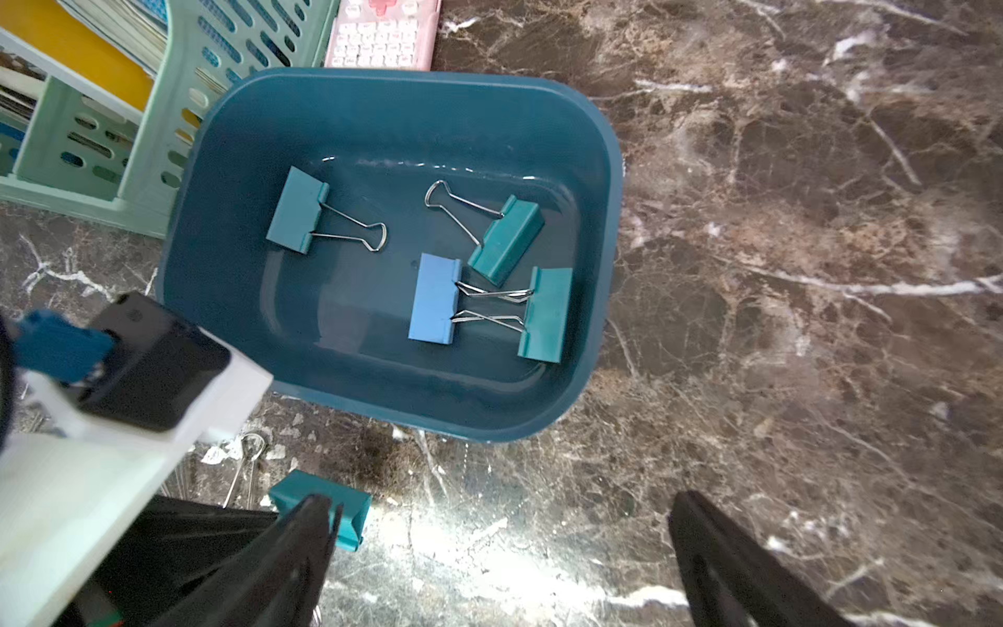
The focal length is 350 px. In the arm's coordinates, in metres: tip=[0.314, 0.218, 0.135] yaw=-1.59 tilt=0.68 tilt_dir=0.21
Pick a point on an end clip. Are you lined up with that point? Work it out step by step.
End clip: pixel (546, 315)
Spot straight below the gripper: (535, 446)
Offset right in the image ≈ 0.009 m
Offset up in the image ≈ 0.070 m
Image right, in the arm's axes = (cos(yaw), sin(yaw)) = (cos(-1.59), sin(-1.59)) = (-0.019, -1.000)
Image up, in the arm's axes = (-sin(yaw), cos(yaw)) = (1.000, -0.019)
Move = offset right × image right + offset up × image up = 0.009 × (-0.019, -1.000) + 0.070 × (1.000, -0.019) = (0.070, -0.010) m
New position = tip + move = (0.314, 0.218) + (0.070, -0.010) = (0.384, 0.208) m
Length of the move = √(0.070² + (-0.010)²) = 0.071 m
Lined up (within 0.02 m)? 0.071 ≥ 0.02, so no
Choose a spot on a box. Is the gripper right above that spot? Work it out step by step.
Box: pixel (608, 190)
Spot straight below the gripper: (535, 446)
Offset right in the image ≈ 0.040 m
Offset up in the image ≈ 0.116 m
Image right, in the arm's axes = (cos(yaw), sin(yaw)) = (cos(-1.59), sin(-1.59)) = (-0.019, -1.000)
Image up, in the arm's axes = (-sin(yaw), cos(yaw)) = (1.000, -0.019)
Move = offset right × image right + offset up × image up = 0.040 × (-0.019, -1.000) + 0.116 × (1.000, -0.019) = (0.115, -0.042) m
New position = tip + move = (0.314, 0.218) + (0.115, -0.042) = (0.429, 0.176) m
Length of the move = √(0.115² + (-0.042)²) = 0.122 m
Lined up (within 0.02 m)? 0.122 ≥ 0.02, so no
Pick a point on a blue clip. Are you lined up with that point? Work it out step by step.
Blue clip: pixel (434, 298)
Spot straight below the gripper: (535, 446)
Offset right in the image ≈ -0.060 m
Offset up in the image ≈ 0.083 m
Image right, in the arm's axes = (cos(yaw), sin(yaw)) = (cos(-1.59), sin(-1.59)) = (-0.019, -1.000)
Image up, in the arm's axes = (-sin(yaw), cos(yaw)) = (1.000, -0.019)
Move = offset right × image right + offset up × image up = -0.060 × (-0.019, -1.000) + 0.083 × (1.000, -0.019) = (0.084, 0.058) m
New position = tip + move = (0.314, 0.218) + (0.084, 0.058) = (0.398, 0.276) m
Length of the move = √(0.084² + 0.058²) = 0.102 m
Lined up (within 0.02 m)? 0.102 ≥ 0.02, so no
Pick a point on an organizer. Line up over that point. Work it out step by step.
Organizer: pixel (109, 135)
Spot straight below the gripper: (535, 446)
Offset right in the image ≈ -0.278 m
Offset up in the image ≈ 0.184 m
Image right, in the arm's axes = (cos(yaw), sin(yaw)) = (cos(-1.59), sin(-1.59)) = (-0.019, -1.000)
Image up, in the arm's axes = (-sin(yaw), cos(yaw)) = (1.000, -0.019)
Move = offset right × image right + offset up × image up = -0.278 × (-0.019, -1.000) + 0.184 × (1.000, -0.019) = (0.189, 0.275) m
New position = tip + move = (0.314, 0.218) + (0.189, 0.275) = (0.503, 0.493) m
Length of the move = √(0.189² + 0.275²) = 0.334 m
Lined up already (within 0.02 m)? 0.334 ≥ 0.02, so no
